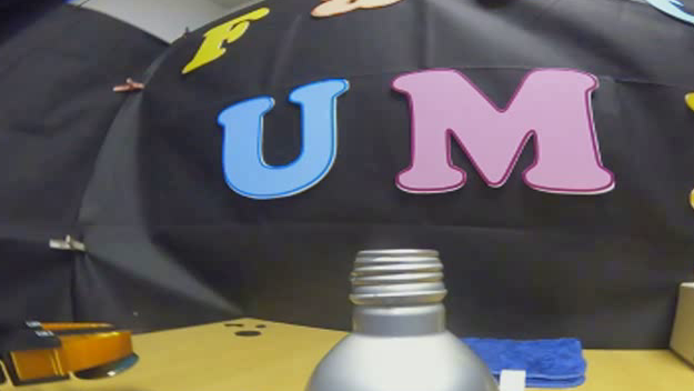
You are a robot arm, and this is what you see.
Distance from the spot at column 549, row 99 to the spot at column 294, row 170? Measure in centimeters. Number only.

46.2

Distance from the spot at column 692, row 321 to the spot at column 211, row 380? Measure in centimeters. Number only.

73.1

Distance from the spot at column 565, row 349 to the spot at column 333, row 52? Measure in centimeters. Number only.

72.8

